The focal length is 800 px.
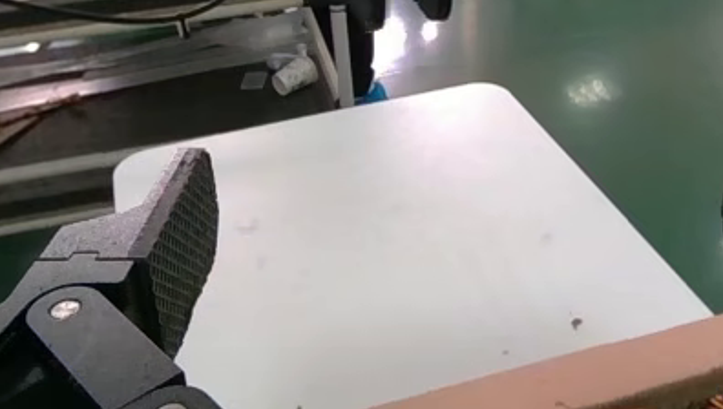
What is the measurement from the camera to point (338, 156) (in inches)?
39.24

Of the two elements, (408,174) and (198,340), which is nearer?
(198,340)

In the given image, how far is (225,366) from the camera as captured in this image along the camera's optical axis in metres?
0.747

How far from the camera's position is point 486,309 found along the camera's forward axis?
76.8 centimetres

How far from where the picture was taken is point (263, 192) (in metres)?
0.953

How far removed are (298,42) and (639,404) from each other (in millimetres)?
1566

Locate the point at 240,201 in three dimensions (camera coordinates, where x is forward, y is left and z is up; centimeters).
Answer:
(94.5, 14.0, 0.5)

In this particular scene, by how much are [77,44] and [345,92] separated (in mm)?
811

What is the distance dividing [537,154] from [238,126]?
2.676 feet

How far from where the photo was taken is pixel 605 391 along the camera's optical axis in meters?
0.421

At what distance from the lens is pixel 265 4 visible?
1387 millimetres

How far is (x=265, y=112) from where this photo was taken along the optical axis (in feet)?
5.444

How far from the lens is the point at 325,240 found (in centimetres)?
87.4

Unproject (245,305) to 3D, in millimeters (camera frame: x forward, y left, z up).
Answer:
(809, 113, -98)

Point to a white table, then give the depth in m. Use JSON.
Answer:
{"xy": [402, 230], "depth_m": 0.872}

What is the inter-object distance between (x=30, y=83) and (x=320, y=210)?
118.6 cm
